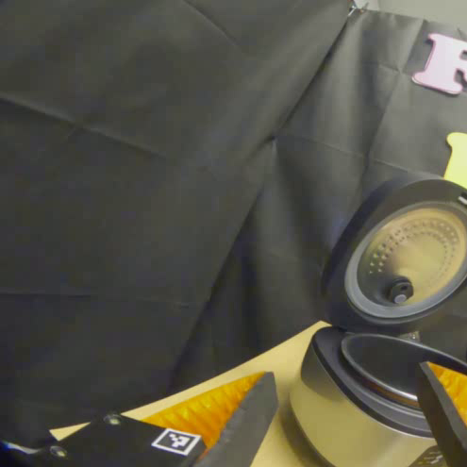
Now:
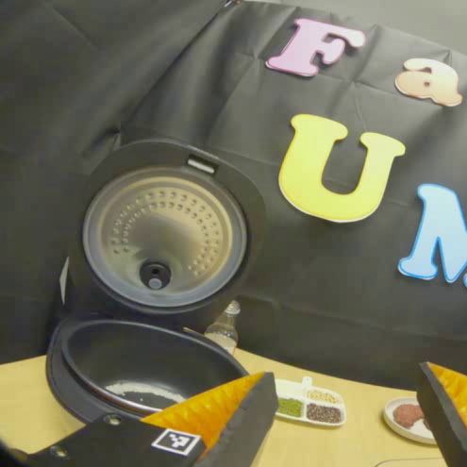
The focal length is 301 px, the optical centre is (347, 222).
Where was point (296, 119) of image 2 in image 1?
[451, 137]
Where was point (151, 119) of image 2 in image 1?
[308, 128]
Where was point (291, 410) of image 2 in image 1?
hidden
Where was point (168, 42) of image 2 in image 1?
[309, 52]
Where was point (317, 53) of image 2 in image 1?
[458, 70]
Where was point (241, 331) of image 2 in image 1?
hidden
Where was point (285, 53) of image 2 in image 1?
[428, 69]
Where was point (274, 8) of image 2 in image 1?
[401, 19]
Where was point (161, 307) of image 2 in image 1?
[392, 318]
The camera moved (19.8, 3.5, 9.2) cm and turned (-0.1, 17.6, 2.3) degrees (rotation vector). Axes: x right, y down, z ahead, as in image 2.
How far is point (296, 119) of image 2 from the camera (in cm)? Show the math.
Match in image 1: (451, 137)
Lens distortion: too large to triangulate
Estimated depth ≈ 86.4 cm
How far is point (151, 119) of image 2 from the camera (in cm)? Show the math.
Match in image 1: (308, 128)
Lens distortion: too large to triangulate
Estimated depth ≈ 73.8 cm
